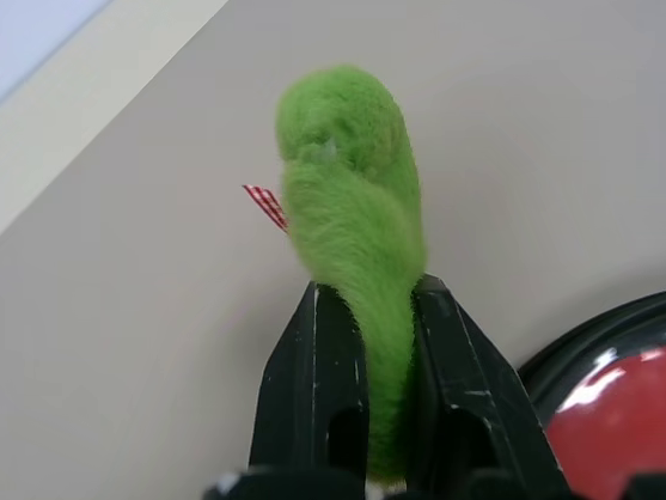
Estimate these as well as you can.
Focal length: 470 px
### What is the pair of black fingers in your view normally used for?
Gripping and holding objects

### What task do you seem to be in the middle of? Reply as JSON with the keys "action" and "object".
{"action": "holding", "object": "fuzzy green plush item"}

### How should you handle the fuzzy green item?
Grip it gently but securely

### Distance from the surface at (525, 361) to the spot at (349, 182)? Reply in plain English.
The Euclidean distance from the spot at (349, 182) to the surface at (525, 361) measures 11.9 centimetres.

### The spot at (349, 182) is less than 14 centimetres from camera, true?
Yes.

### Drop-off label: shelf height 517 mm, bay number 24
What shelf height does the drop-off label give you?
The label gives a shelf height of 517 mm.

